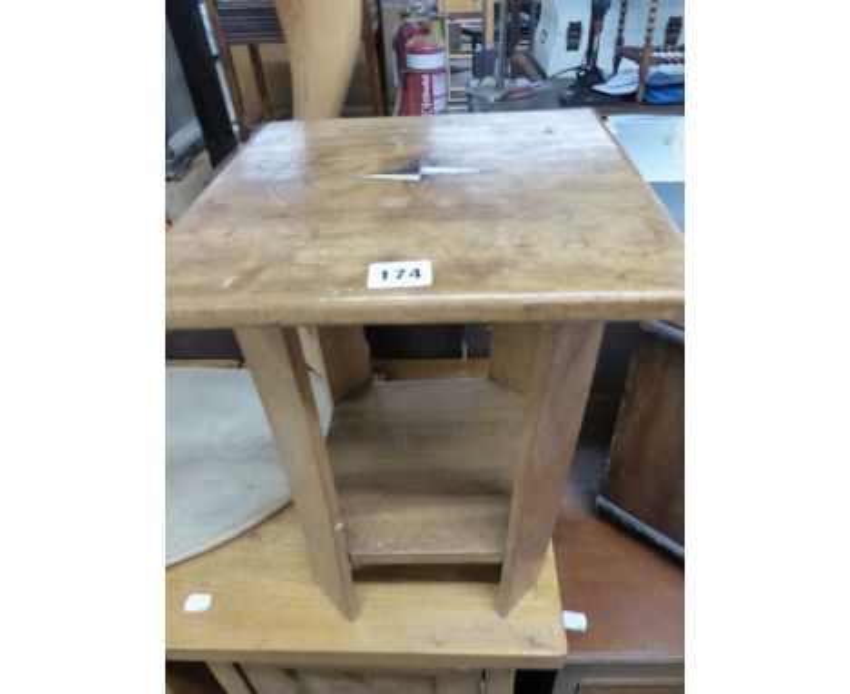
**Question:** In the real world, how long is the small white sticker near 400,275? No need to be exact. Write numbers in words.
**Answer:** Forty-four millimetres.

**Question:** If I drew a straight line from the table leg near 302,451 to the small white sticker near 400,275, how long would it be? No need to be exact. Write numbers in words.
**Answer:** Two hundred thirty millimetres.

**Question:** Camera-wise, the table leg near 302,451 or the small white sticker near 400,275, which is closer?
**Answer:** The small white sticker.

